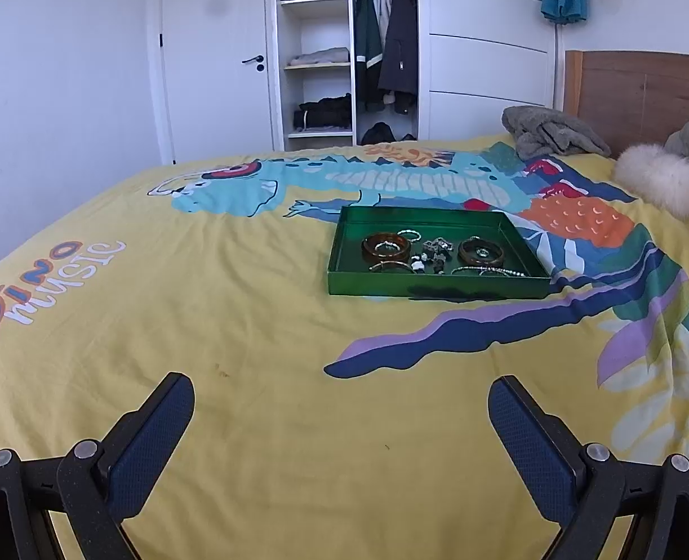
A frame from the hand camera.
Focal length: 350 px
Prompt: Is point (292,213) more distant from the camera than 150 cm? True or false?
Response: false

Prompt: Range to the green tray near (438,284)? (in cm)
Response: 42.9 cm

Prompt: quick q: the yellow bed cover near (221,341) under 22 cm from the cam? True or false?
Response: false

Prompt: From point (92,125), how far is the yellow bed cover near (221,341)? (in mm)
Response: 2089 mm

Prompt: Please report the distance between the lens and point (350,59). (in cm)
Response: 150.6 cm

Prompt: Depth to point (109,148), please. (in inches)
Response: 68.7 in

